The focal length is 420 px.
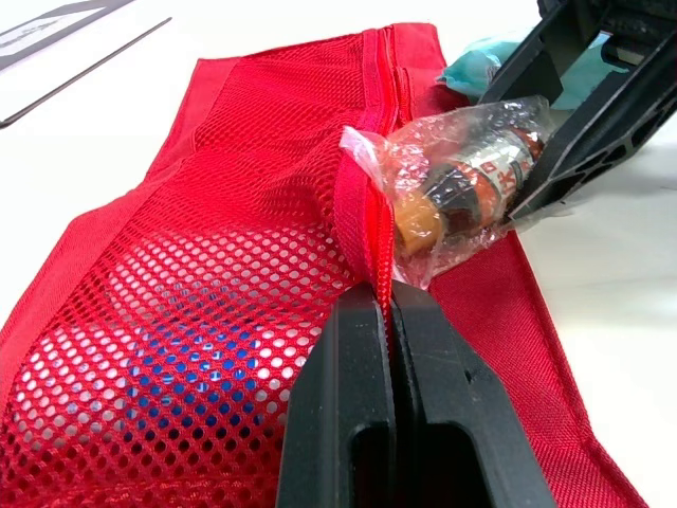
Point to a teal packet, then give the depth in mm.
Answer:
(476, 66), 183 mm

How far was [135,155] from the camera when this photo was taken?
24.2 centimetres

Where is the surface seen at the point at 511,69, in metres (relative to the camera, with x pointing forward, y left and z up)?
(0.151, -0.062, 0.068)

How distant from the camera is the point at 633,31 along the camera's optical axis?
0.141 m

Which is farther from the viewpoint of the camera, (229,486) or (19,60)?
(19,60)

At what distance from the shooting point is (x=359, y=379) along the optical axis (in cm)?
6.1

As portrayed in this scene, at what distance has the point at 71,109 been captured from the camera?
0.334 meters

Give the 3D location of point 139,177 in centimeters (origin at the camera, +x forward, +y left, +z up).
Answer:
(21.9, 10.6, 4.2)

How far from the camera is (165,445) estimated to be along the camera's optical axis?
0.092 metres

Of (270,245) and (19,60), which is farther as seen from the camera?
(19,60)

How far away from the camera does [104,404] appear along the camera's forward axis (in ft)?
0.319

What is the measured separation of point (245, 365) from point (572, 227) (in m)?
0.112

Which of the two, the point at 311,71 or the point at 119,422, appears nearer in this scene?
the point at 119,422

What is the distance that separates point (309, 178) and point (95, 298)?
0.077 meters

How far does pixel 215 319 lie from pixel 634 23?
166mm

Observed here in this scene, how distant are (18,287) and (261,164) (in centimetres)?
11.0

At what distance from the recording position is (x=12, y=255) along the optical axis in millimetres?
188

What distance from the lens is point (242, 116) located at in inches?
8.50
